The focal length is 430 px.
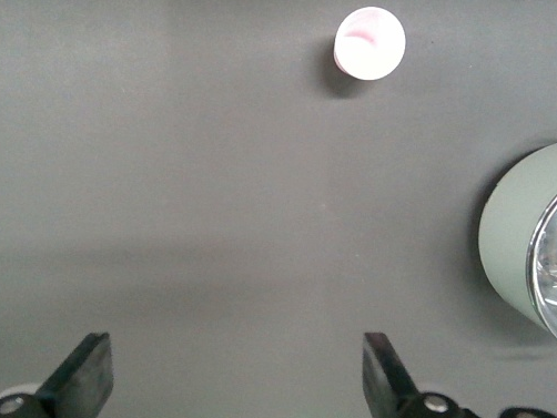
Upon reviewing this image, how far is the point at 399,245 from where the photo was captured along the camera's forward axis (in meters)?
0.598

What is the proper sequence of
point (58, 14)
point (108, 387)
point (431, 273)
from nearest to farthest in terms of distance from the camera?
1. point (108, 387)
2. point (58, 14)
3. point (431, 273)

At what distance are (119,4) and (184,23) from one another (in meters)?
0.086

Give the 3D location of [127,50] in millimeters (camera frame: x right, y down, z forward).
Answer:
(-195, -204, 535)

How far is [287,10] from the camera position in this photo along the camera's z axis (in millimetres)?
531

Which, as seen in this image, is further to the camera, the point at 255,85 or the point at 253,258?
the point at 253,258

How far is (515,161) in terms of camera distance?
57.7 cm

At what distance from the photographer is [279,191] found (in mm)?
579

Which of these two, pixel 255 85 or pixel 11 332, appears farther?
pixel 11 332

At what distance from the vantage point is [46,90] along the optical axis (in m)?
0.544

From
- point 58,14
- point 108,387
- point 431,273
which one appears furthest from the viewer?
point 431,273

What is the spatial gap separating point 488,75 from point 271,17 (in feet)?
0.940

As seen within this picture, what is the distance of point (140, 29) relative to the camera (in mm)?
530

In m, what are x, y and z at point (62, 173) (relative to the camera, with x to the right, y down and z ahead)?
(-0.294, -0.049, 0.568)

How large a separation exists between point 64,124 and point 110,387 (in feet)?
1.610

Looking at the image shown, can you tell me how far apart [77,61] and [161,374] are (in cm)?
45.6

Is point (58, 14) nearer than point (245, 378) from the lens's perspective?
Yes

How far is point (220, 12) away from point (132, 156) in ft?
0.716

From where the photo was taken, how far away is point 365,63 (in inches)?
20.34

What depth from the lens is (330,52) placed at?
543mm

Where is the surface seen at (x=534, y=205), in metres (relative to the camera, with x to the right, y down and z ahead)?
(0.281, -0.004, 0.483)

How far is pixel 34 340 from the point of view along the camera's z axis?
2.033 feet

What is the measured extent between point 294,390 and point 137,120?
44.9cm
